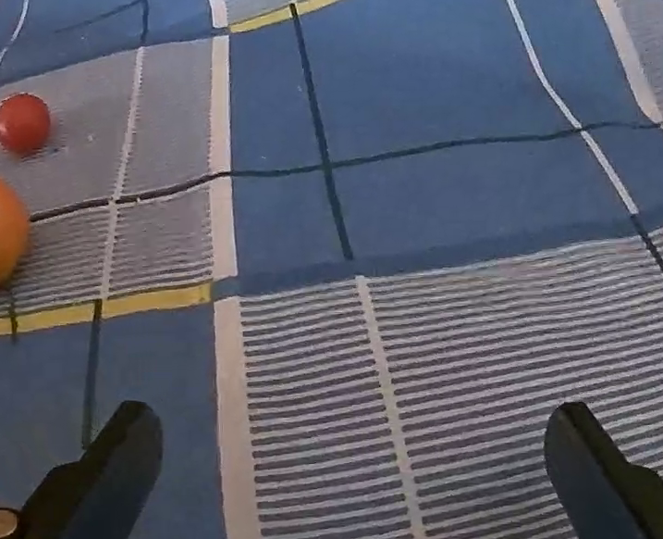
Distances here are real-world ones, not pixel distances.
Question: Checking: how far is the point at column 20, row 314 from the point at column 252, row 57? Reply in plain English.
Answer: The segment joining the point at column 20, row 314 and the point at column 252, row 57 has a length of 6 inches.

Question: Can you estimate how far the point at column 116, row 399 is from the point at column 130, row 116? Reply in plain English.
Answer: The distance from the point at column 130, row 116 to the point at column 116, row 399 is 5 inches.

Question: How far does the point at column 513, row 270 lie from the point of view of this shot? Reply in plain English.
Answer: The distance from the camera to the point at column 513, row 270 is 6 inches.

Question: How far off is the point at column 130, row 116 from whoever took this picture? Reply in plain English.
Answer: The camera's distance to the point at column 130, row 116 comes out to 9 inches.

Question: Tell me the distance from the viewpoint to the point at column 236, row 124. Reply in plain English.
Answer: The depth of the point at column 236, row 124 is 8 inches.

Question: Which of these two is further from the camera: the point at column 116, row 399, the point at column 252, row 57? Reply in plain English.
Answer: In terms of distance to the camera, between the point at column 116, row 399 and the point at column 252, row 57 the larger belongs to the point at column 252, row 57.

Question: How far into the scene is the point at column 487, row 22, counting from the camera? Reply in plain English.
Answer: The point at column 487, row 22 is at a depth of 9 inches.

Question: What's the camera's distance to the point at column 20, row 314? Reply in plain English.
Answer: The depth of the point at column 20, row 314 is 6 inches.

